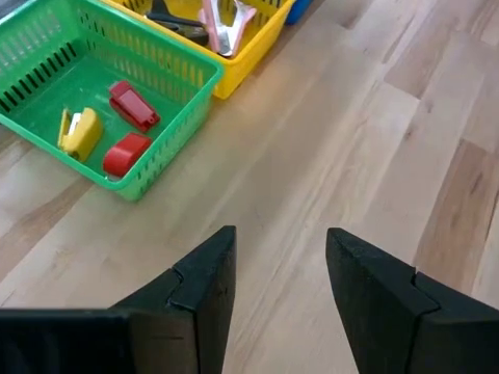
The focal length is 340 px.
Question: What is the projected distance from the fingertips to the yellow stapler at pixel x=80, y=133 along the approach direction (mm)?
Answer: 141 mm

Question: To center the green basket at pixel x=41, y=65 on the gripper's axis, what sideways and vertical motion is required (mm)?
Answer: left 178 mm, then up 58 mm

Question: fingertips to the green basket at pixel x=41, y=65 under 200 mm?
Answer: no

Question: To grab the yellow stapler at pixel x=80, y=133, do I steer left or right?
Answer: left

